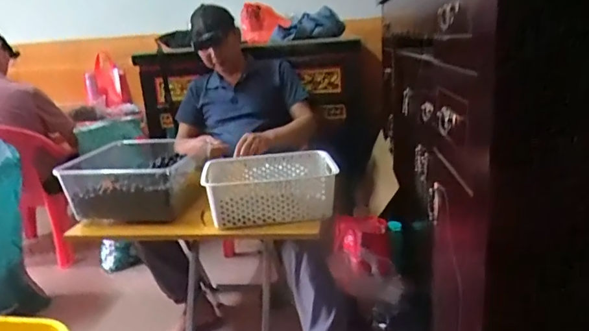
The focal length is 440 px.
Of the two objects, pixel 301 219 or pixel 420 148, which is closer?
pixel 301 219

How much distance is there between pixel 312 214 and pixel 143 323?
3.605 ft

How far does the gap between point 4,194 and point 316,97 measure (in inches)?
46.26

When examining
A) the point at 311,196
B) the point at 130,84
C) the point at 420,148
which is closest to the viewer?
the point at 311,196

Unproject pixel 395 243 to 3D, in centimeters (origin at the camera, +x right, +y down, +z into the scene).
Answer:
(35.1, 27.2, 154.9)

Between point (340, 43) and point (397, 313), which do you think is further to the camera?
point (340, 43)

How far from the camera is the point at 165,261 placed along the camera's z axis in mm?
1365

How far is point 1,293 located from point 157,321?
1.792 ft

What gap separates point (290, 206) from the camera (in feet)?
3.315

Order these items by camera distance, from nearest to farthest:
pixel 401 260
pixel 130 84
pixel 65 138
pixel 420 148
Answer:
1. pixel 420 148
2. pixel 401 260
3. pixel 65 138
4. pixel 130 84

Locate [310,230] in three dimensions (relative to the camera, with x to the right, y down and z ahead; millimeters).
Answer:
(35, 146, 993)

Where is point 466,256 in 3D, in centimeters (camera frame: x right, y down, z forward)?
(45.6, 24.0, 117.8)

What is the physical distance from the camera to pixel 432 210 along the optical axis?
3.000 ft

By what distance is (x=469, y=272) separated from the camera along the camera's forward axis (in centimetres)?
118.9

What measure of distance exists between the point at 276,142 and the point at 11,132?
3.471 ft

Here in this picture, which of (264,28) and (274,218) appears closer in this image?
(274,218)

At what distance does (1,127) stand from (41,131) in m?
0.145

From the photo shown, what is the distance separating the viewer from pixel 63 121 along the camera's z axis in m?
1.904

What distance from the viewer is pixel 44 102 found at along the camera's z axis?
1.812 metres

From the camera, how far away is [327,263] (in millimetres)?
1511

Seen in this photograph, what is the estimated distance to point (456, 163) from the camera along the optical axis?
85.2cm

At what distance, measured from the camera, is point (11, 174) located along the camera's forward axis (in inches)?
59.20

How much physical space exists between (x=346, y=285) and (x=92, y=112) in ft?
5.337
